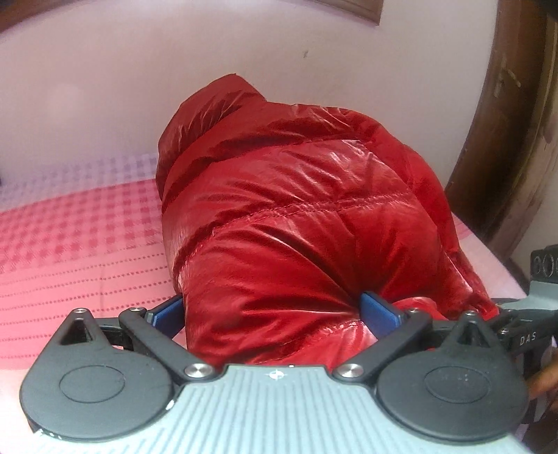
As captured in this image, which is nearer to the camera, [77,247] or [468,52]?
[77,247]

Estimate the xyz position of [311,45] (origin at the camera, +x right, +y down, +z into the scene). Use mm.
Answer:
(51, -298, 333)

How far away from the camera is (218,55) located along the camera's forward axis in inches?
12.14

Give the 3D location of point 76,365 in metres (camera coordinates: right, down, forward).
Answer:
(-0.056, 0.036, 0.048)

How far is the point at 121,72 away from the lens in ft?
0.895

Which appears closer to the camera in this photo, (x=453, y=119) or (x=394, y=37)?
(x=394, y=37)

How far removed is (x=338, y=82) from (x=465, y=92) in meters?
0.381

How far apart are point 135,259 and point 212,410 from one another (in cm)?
20.6

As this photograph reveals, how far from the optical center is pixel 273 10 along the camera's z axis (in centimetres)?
28.2

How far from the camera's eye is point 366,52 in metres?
0.358

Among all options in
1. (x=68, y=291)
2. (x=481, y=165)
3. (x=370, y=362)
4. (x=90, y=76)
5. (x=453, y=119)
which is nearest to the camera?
(x=370, y=362)

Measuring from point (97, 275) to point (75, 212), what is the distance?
0.122 meters

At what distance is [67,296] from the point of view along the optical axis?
0.164 metres

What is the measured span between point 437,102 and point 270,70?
15.32 inches

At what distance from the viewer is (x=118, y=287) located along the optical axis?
0.611 ft

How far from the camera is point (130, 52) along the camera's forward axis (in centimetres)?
25.9

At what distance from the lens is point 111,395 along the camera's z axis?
42 mm
